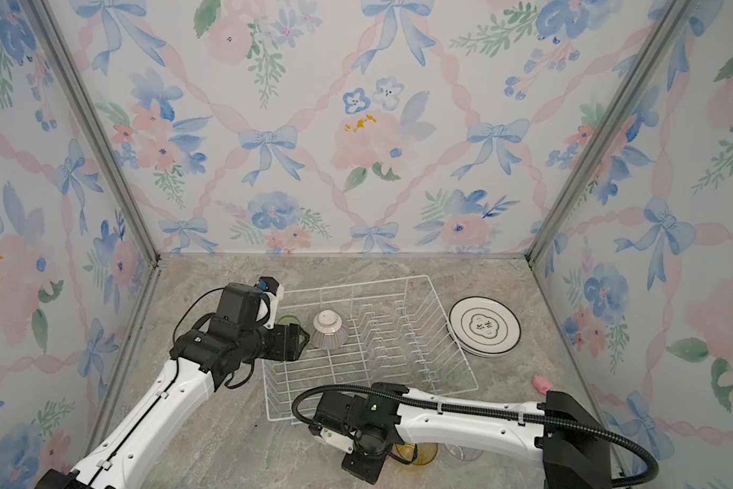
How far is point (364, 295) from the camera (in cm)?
113.4
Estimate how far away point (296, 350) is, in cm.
71.0
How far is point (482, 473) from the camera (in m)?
0.835
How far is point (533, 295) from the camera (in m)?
1.141
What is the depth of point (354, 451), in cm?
69.5
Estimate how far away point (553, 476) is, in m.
0.437
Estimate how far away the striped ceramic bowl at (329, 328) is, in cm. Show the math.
Physical size ≈ 10.4 cm
Edge pixels: (329, 307), (329, 350)
Size in pixels = 350 - 307 = 43 px
Focal length ≈ 400 px
Distance = focal length · physical size / size in pixels = 400 · 10.4 / 43 = 96.7 cm
